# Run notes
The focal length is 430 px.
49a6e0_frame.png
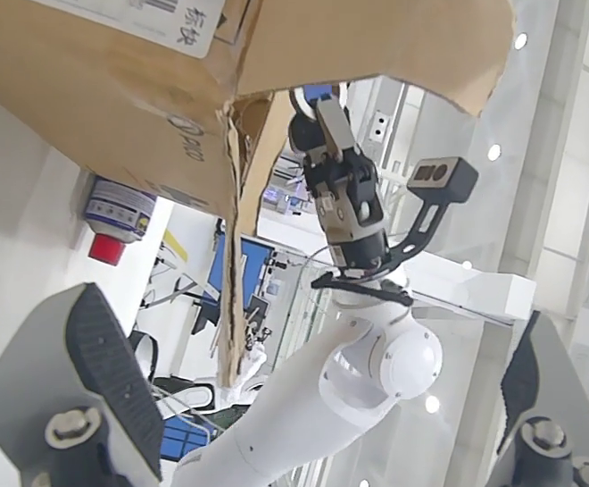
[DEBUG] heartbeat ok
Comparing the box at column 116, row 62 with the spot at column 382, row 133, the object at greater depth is the spot at column 382, row 133.
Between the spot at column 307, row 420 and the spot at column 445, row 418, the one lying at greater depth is the spot at column 445, row 418.
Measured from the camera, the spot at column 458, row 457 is 5.418 m away.
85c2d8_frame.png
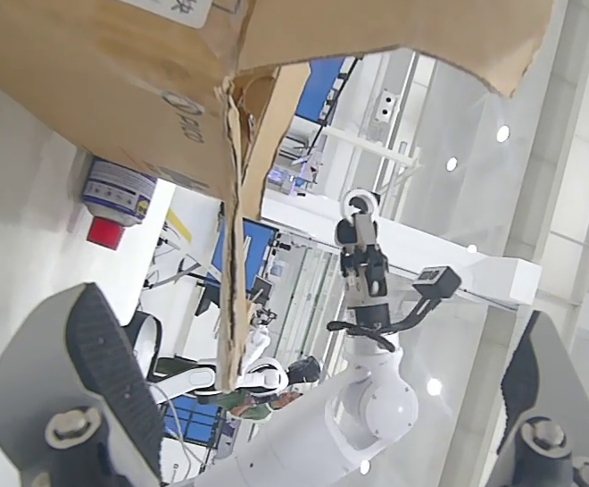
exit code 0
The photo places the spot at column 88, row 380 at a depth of 0.087 m.
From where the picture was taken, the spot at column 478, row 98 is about 6.357 m away.
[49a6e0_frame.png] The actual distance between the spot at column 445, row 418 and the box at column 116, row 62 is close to 6.487 m.
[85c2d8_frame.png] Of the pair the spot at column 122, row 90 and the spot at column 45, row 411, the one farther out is the spot at column 122, row 90.
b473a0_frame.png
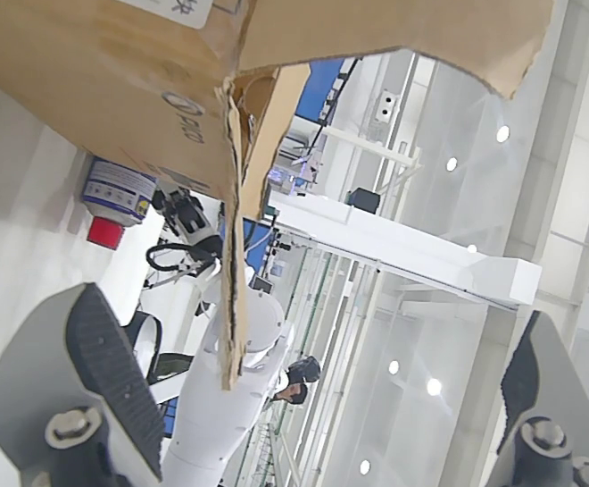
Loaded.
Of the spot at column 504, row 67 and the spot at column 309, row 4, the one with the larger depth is the spot at column 309, row 4.
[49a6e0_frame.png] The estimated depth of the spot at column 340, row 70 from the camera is 0.145 m.
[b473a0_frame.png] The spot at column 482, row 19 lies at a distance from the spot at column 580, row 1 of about 7.159 m.
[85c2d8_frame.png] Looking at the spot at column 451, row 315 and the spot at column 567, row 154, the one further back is the spot at column 451, row 315.
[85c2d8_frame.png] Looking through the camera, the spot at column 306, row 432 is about 0.544 m away.
